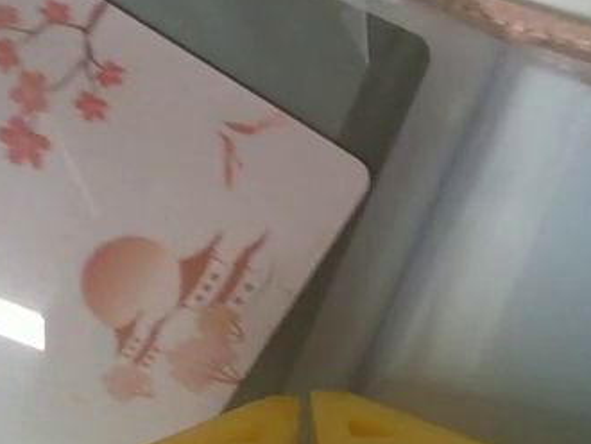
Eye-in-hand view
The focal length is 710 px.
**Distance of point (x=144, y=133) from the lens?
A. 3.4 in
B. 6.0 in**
A

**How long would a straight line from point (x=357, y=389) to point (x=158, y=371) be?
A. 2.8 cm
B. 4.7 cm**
A

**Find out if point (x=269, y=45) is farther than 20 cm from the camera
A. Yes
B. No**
B

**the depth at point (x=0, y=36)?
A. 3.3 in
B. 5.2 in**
A

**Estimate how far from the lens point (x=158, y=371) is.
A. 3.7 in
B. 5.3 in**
A

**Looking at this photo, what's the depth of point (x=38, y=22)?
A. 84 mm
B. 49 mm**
A

